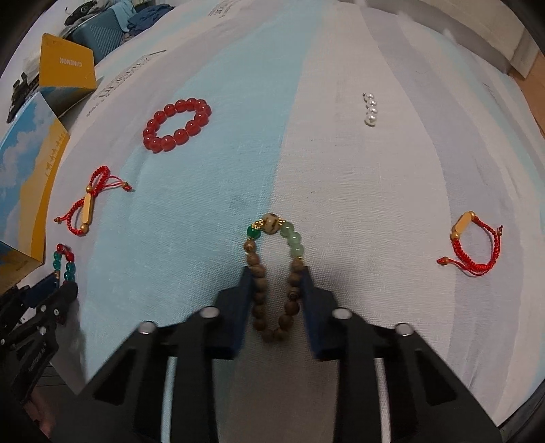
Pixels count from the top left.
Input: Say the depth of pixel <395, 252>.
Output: approx. 12.3 centimeters
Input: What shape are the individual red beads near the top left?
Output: Round, like small balls.
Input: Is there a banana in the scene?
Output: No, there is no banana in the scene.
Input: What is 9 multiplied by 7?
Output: 9 multiplied by 7 is 63.
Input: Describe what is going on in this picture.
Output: Several beaded and red cord bracelets are spread out on a surface covered with pale striped fabric in blue, white and grey. A black gripper reaches in from the bottom, close to a brown and green beaded piece. A blue and yellow box stands at the left edge.
